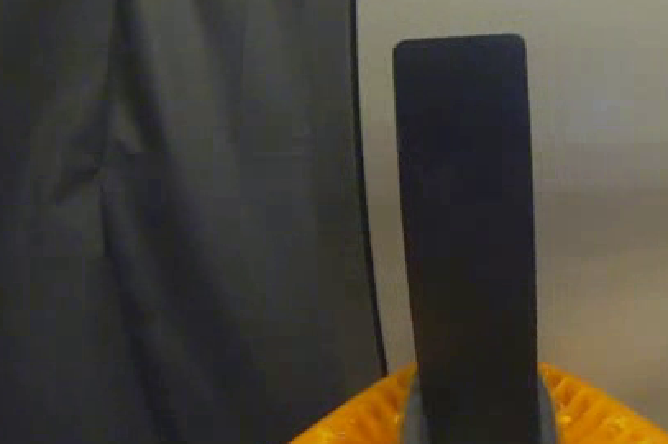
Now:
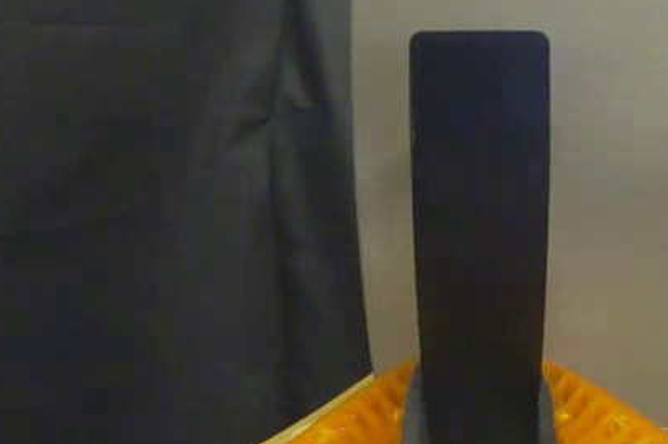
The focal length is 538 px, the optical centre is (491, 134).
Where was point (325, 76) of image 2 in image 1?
[158, 114]
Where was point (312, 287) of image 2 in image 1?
[169, 362]
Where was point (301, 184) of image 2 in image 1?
[140, 243]
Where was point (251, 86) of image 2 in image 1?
[78, 128]
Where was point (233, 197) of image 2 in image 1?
[68, 261]
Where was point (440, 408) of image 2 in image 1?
on the gripper
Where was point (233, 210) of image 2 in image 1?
[70, 276]
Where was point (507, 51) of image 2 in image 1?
moved
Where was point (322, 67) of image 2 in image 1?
[154, 104]
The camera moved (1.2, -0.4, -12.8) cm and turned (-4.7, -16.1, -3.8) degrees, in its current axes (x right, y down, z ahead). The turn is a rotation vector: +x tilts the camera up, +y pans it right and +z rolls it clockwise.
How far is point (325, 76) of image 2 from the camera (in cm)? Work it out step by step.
Match in image 1: (158, 114)
Lens distortion: too large to triangulate
Depth ≈ 103.5 cm
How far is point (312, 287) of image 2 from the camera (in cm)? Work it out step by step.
Match in image 1: (169, 362)
Lens distortion: too large to triangulate
Depth ≈ 102.3 cm
